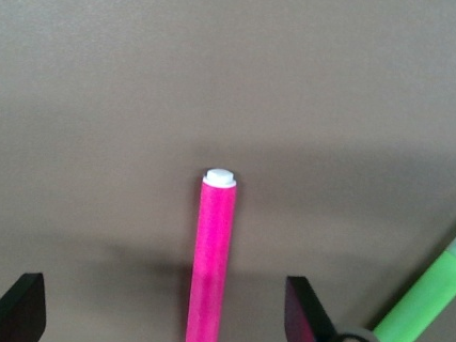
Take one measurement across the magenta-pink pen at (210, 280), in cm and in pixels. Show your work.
True size ≈ 1.6 cm
Edges: (192, 279), (225, 282)
Apparent size = √((225 - 192)² + (282 - 279)²) = 33 px
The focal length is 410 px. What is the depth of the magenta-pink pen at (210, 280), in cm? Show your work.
Depth = focal length · true size / apparent size = 410 · 1.6 / 33 = 19.9 cm
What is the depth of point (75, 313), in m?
0.210
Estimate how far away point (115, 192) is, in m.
0.200
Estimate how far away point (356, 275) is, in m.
0.200
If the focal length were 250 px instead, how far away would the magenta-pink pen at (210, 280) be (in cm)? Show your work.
Depth = focal length · true size / apparent size = 250 · 1.6 / 33 = 12.1 cm
